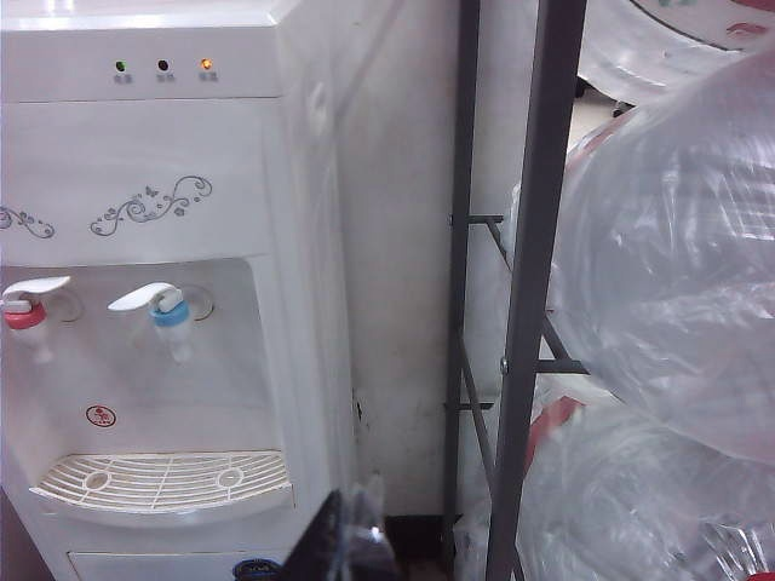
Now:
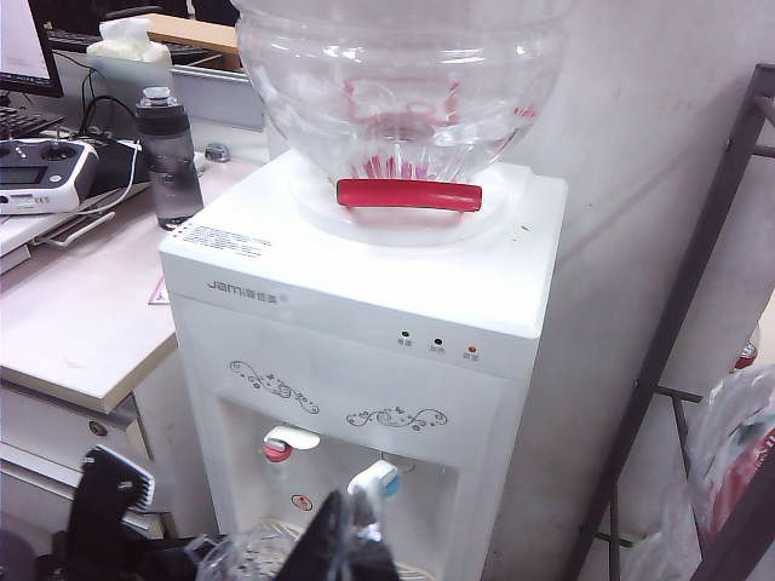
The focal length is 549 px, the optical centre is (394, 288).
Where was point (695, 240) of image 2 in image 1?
[461, 34]
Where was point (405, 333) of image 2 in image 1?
[119, 65]
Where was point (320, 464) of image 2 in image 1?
[104, 349]
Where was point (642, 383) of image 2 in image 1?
[456, 217]
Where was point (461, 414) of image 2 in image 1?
[225, 171]
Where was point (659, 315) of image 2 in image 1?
[453, 138]
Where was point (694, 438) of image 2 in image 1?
[507, 234]
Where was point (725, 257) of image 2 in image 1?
[494, 54]
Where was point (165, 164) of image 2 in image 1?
out of view
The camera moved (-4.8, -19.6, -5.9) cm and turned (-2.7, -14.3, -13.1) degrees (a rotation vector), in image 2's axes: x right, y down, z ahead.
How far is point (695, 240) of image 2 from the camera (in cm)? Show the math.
Same point in image 1: (461, 34)
Lens distortion: small
With the camera's turn undone = (461, 34) rotated by (2.7, 14.3, 13.1) degrees = (677, 21)
Shift in y = 21 - 240 = -219 px
Pixels from centre = 21 - 288 = -267 px
Depth = (focal length · move down - pixels from centre · move ahead) / shift = (549 · (-19.6) - (-267) · (-5.9)) / (-219) = (-10760.4 - 1575.3) / (-219) = -12335.7 / (-219) = 56.3 cm
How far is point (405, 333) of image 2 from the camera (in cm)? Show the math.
Same point in image 1: (119, 65)
Lens distortion: small
With the camera's turn undone = (119, 65) rotated by (2.7, 14.3, 13.1) degrees = (325, 14)
Shift in y = 14 - 333 = -319 px
Pixels from centre = 14 - 288 = -274 px
Depth = (focal length · move down - pixels from centre · move ahead) / shift = (549 · (-19.6) - (-274) · (-5.9)) / (-319) = (-10760.4 - 1616.6) / (-319) = -12377 / (-319) = 38.8 cm
